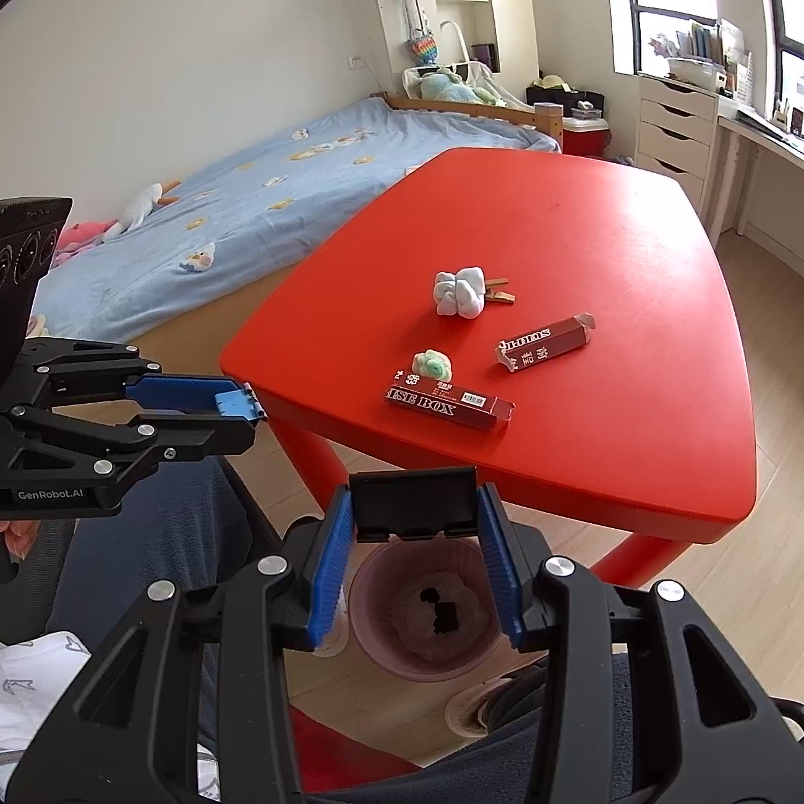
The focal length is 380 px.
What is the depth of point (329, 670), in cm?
55.5
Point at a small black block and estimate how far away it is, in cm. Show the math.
Pixel: (413, 503)
Edges: (412, 471), (415, 539)
Size in the image = sqrt((415 - 412)**2 + (539 - 471)**2) = 68 px
Real size ~ 2.3 cm
Distance from the camera = focal length * real size / size in the image = 380 * 2.3 / 68 = 12.9 cm
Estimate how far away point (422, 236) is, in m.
0.46
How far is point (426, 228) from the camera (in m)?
0.48
